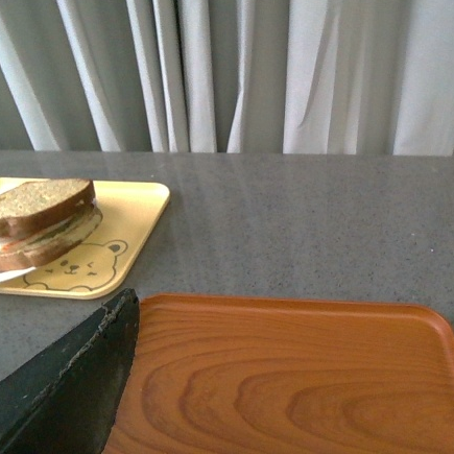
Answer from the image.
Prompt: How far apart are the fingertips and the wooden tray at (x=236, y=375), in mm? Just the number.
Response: 281

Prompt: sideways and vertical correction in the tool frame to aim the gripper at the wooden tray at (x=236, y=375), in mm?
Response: left by 43 / down by 228

